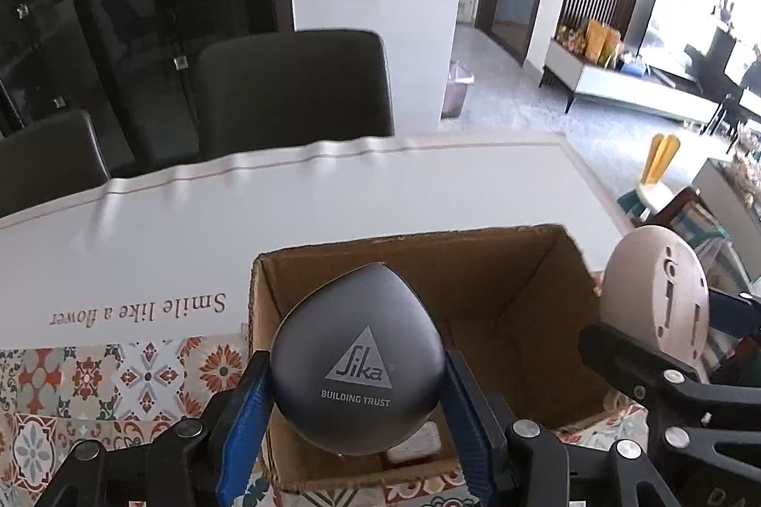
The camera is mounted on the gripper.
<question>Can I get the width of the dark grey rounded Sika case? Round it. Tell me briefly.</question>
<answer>About 5 cm across.</answer>
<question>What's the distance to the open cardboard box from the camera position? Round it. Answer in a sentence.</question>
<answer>I'd estimate 30 cm.</answer>
